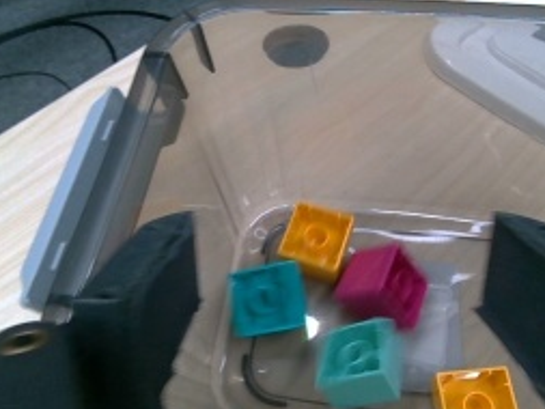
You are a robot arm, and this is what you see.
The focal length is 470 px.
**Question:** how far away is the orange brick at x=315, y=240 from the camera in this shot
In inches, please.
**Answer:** Estimated at 9.6 in.

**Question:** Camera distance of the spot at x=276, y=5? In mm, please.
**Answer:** About 184 mm from the camera.

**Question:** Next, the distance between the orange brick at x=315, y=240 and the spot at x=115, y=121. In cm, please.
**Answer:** Best guess: 11.4 cm.

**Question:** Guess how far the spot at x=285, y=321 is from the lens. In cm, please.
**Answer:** It's roughly 22.6 cm from the lens.

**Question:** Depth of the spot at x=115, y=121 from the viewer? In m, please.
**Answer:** The spot at x=115, y=121 sits about 0.182 m away.

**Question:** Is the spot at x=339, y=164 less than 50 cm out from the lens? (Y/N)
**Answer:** Y.

